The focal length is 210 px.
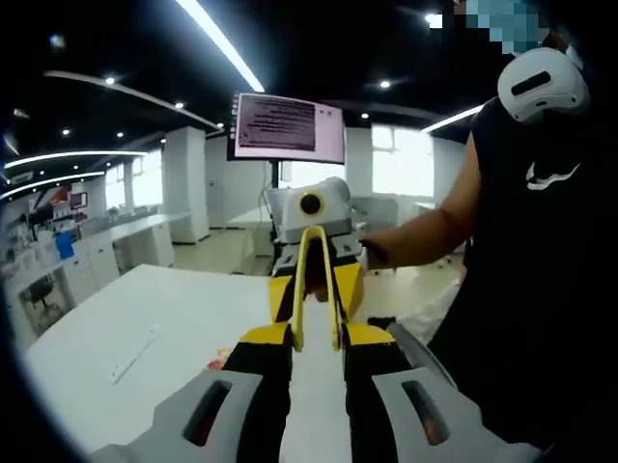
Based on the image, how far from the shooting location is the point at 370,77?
2453mm

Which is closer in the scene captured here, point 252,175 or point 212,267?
point 212,267

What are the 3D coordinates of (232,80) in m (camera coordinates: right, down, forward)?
(-1.298, -2.396, 2.286)

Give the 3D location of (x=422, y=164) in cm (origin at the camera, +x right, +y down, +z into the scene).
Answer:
(267.0, -178.2, 442.1)

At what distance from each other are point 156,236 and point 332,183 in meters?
3.156

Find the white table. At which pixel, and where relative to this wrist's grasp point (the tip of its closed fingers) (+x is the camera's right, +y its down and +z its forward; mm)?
(165, 323), offset (-510, 250, 383)

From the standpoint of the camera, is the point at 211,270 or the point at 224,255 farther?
the point at 224,255

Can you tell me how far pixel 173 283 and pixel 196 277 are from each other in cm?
12.8

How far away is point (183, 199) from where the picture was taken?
3661mm

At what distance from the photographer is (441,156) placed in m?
4.341

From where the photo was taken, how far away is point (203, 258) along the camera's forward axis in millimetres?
3110

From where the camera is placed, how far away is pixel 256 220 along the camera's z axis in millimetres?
2314

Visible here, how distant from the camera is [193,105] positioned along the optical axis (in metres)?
2.710

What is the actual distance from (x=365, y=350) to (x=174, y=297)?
87.7 cm

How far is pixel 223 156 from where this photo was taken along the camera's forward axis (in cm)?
447.5

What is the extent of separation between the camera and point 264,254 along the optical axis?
317.8cm

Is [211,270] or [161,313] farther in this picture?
[211,270]

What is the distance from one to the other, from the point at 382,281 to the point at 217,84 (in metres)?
3.792
